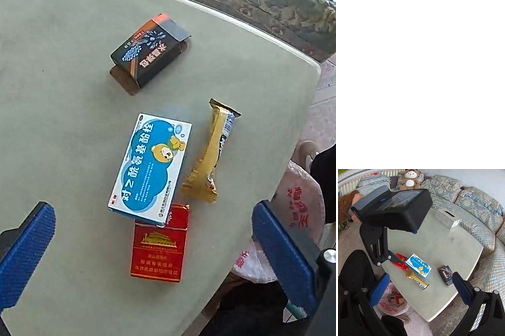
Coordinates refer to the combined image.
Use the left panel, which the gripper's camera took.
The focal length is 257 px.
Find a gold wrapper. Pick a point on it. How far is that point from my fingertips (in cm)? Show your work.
Where the fingertips would meet: at (152, 198), depth: about 13.1 cm
Gold wrapper: at (209, 152), depth: about 25.9 cm
Forward = object depth - fingertip depth = 25.9 - 13.1 = 12.8 cm
Right of the fingertips: about 5.9 cm
Down from the fingertips: about -1.4 cm
Straight-line distance = sqrt(forward^2 + right^2 + down^2) = sqrt(12.8^2 + 5.9^2 + (-1.4)^2) = 14.2 cm
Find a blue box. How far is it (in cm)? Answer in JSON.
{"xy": [151, 168], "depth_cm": 25.8}
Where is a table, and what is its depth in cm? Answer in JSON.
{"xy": [10, 59], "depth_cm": 36.0}
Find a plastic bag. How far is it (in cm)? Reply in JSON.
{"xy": [298, 209], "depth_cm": 53.9}
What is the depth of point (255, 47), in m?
0.307
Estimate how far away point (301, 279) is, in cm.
6.3
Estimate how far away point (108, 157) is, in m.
0.305
